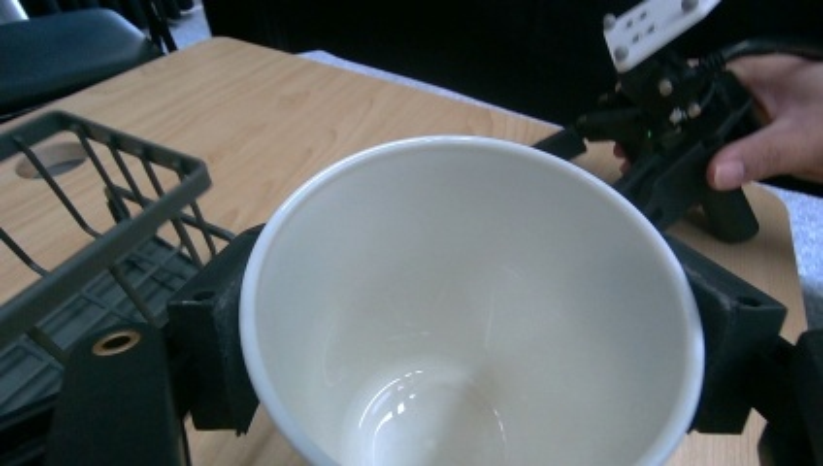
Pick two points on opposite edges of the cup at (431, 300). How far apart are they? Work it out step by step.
Physical size ≈ 7.5 cm
Opposite edges: (241, 300), (693, 300)
Size in pixels = 693 − 241 = 452 px
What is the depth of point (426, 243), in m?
0.098
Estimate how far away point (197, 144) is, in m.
0.345
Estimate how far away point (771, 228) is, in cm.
29.2
